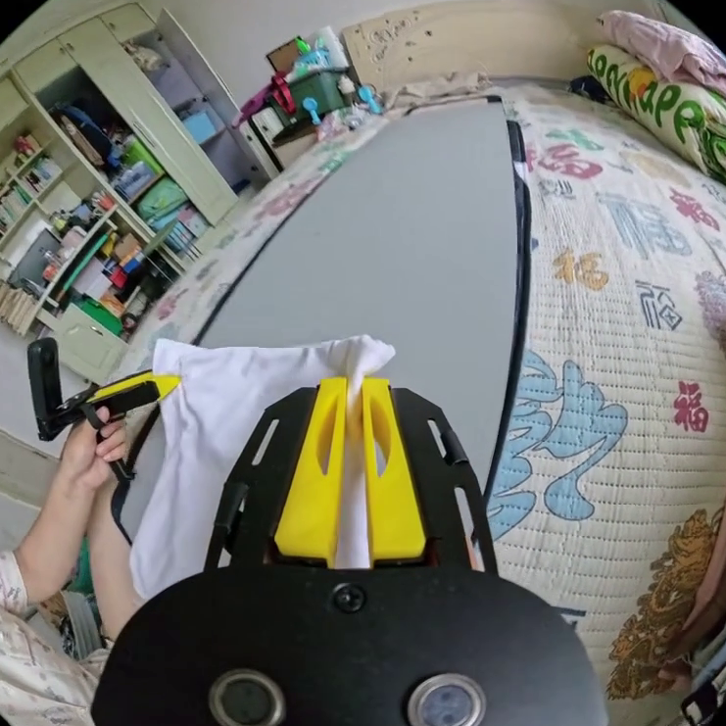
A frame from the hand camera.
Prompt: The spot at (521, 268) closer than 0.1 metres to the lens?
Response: No.

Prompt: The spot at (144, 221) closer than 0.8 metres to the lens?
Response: No.

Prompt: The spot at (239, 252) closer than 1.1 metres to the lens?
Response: Yes.

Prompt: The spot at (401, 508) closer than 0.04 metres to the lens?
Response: No.

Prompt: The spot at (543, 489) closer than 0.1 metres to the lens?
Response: No.

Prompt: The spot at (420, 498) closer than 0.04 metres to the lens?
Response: No.

